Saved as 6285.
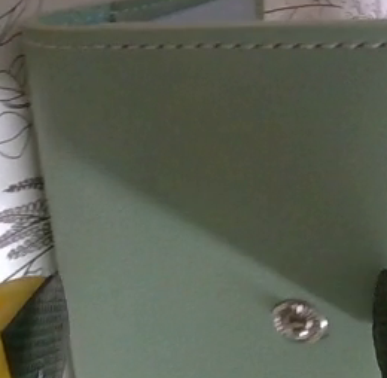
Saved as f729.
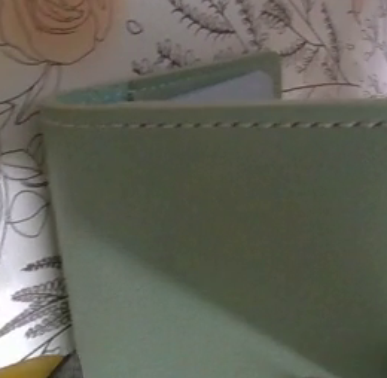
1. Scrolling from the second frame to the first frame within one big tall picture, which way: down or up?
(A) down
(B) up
A
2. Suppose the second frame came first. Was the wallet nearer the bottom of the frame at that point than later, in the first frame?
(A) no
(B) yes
B
